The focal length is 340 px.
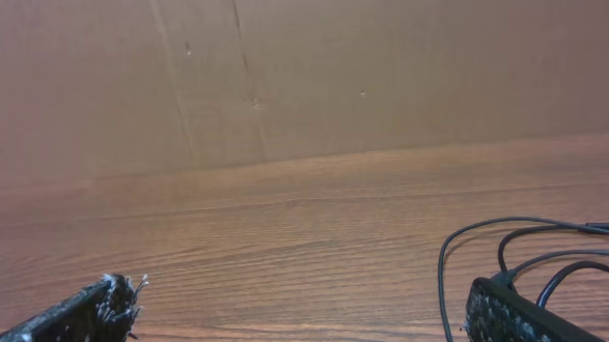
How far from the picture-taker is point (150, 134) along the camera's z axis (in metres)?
0.667

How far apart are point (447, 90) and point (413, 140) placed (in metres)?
0.103

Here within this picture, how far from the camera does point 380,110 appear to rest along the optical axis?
23.57 inches

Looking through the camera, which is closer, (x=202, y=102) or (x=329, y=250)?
(x=329, y=250)

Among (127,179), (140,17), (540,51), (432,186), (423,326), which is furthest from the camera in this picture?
(127,179)

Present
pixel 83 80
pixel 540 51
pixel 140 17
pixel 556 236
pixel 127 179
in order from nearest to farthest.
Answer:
pixel 556 236 < pixel 540 51 < pixel 140 17 < pixel 83 80 < pixel 127 179

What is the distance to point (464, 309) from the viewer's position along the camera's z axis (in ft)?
0.968

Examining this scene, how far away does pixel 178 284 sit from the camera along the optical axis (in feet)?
1.251

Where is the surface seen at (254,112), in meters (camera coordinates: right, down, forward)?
(-0.092, -0.109, 0.625)

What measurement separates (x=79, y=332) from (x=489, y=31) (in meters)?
0.622

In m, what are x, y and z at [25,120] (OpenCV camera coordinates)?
(-0.573, -0.103, 0.685)

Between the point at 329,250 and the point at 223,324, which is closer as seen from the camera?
the point at 223,324

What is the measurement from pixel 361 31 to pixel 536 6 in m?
0.264

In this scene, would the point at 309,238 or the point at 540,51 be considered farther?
the point at 540,51

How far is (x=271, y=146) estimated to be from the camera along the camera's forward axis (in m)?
0.651

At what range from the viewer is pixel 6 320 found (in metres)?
0.371

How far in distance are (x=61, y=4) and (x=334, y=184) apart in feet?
1.853

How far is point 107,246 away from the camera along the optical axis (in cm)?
47.6

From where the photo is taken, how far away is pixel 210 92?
61.9 centimetres

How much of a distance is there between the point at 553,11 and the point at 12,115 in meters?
0.999

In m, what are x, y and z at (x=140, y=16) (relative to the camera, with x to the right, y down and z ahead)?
(-0.281, -0.266, 0.574)

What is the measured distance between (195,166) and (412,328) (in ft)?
1.736

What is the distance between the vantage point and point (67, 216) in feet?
1.908
